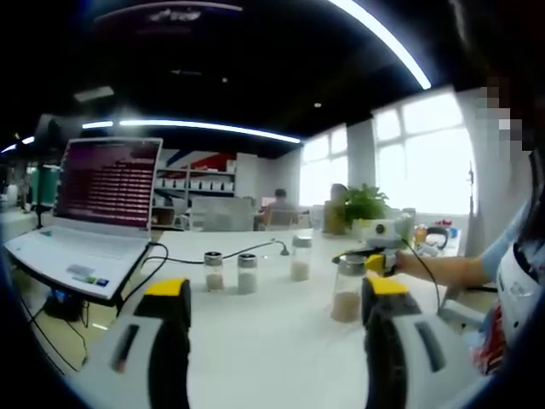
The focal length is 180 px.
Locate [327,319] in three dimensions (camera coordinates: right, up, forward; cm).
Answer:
(9.5, -22.3, 27.8)

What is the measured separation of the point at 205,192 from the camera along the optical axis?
16.037 feet

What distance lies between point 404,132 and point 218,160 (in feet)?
16.255

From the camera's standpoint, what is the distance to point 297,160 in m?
4.983

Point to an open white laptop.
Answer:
[89, 217]

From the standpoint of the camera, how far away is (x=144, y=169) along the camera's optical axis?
1.084 feet

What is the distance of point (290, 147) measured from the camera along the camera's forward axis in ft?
17.198

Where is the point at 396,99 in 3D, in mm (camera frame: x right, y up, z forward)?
(1929, 1674, 2042)

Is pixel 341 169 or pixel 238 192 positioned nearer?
pixel 341 169

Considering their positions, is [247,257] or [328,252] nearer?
[247,257]

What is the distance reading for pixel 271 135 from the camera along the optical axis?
13.197ft

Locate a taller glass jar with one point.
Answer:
[299,258]

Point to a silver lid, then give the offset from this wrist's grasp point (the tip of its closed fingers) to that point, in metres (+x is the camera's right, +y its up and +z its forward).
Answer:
[349,265], offset (0.121, -0.053, 0.139)

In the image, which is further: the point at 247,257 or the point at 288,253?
the point at 288,253

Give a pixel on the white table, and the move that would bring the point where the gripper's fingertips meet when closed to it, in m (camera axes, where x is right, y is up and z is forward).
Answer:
(280, 340), offset (0.007, -0.169, 0.096)

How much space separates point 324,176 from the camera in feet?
12.848

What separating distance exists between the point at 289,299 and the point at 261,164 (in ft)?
18.490

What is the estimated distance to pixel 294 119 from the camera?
3.665 m

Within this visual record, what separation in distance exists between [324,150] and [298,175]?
1162 millimetres

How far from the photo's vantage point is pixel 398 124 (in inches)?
85.55

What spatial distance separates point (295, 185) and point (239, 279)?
4681mm
